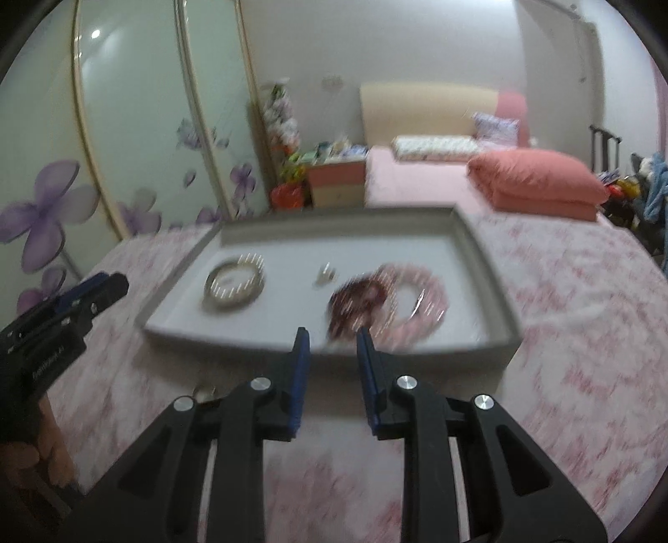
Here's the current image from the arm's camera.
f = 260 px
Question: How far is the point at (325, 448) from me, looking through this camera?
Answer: 0.13 m.

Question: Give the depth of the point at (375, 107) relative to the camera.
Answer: 1.71 m.

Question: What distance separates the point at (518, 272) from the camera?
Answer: 0.22 m.

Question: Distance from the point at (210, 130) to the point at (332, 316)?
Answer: 1.60 m.

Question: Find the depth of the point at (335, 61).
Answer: 1.55 m.

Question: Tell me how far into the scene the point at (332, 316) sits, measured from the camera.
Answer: 0.21 m.

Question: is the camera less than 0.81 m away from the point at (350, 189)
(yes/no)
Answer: No.

